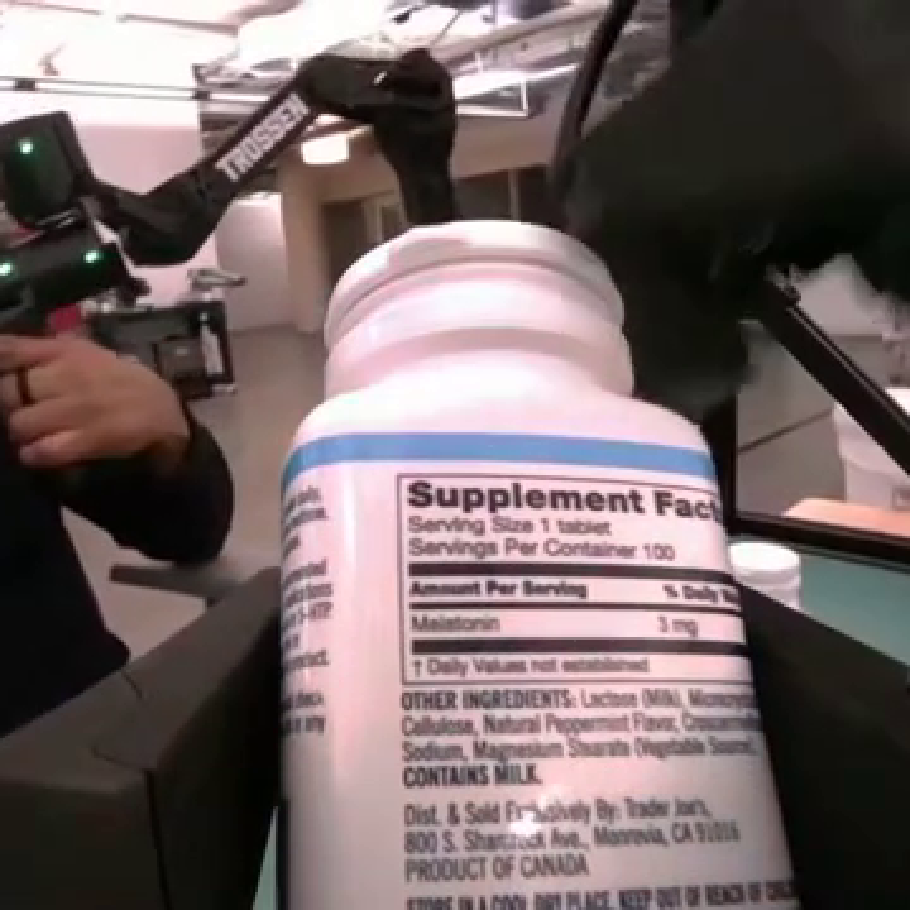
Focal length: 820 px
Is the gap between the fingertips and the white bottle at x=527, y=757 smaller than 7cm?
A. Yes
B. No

A. Yes

